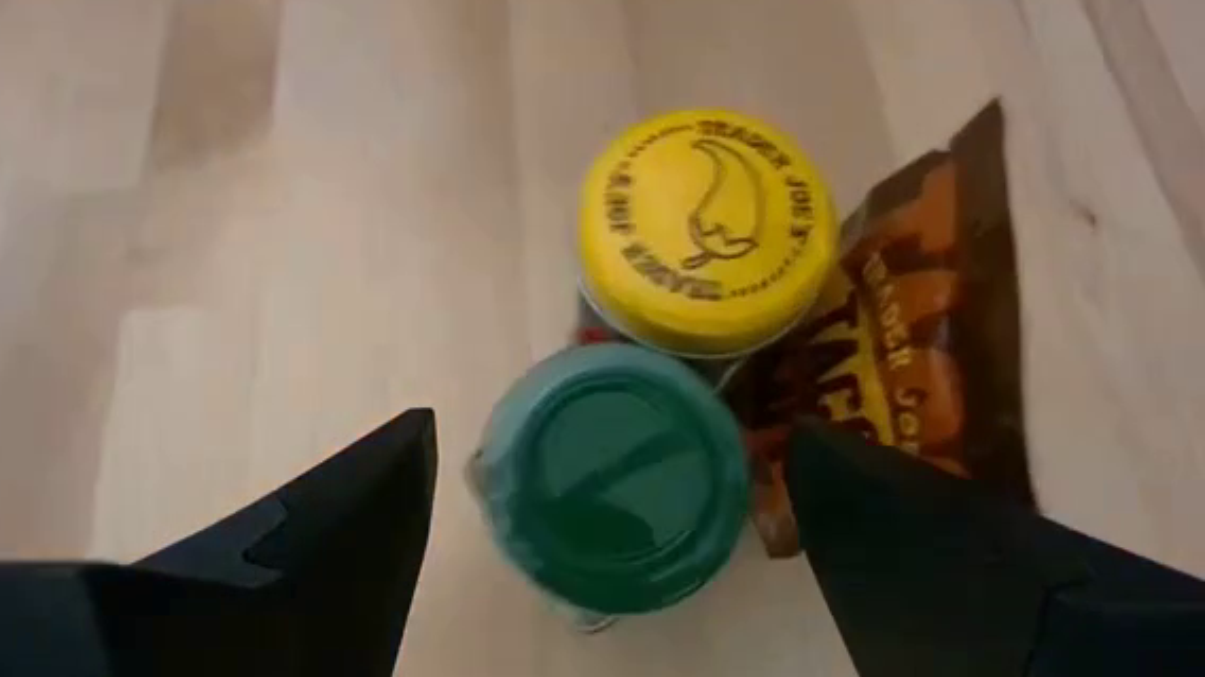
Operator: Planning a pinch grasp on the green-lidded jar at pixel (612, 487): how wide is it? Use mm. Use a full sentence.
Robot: A gripper closing on the green-lidded jar at pixel (612, 487) needs an opening of about 44 millimetres.
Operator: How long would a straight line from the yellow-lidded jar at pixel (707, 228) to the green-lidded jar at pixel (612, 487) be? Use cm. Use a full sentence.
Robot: The Euclidean distance from the yellow-lidded jar at pixel (707, 228) to the green-lidded jar at pixel (612, 487) measures 4.9 centimetres.
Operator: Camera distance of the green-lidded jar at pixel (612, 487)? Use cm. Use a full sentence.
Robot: The green-lidded jar at pixel (612, 487) is at a depth of 10.9 centimetres.
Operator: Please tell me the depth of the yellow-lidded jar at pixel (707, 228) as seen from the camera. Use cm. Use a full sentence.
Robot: The yellow-lidded jar at pixel (707, 228) lies at roughly 12.4 centimetres from the camera.
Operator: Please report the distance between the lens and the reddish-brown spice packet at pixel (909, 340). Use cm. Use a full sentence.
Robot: Along the camera's viewing axis, the reddish-brown spice packet at pixel (909, 340) is 12.5 centimetres out.
